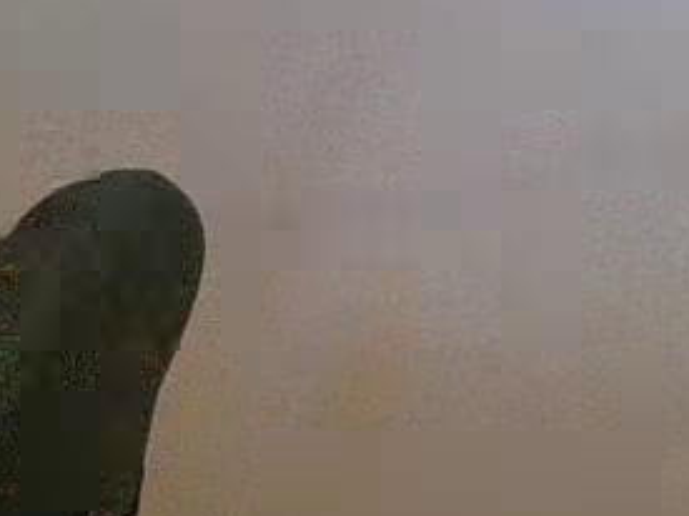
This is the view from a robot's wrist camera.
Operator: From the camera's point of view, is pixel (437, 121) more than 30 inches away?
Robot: No
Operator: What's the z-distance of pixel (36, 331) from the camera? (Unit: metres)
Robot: 0.073 metres
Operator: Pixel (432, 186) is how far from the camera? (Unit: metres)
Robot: 0.360 metres
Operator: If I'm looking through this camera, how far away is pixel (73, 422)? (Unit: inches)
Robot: 3.0 inches
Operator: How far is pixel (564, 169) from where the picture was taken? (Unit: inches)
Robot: 14.4 inches
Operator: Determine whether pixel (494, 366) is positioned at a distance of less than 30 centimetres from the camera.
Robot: No
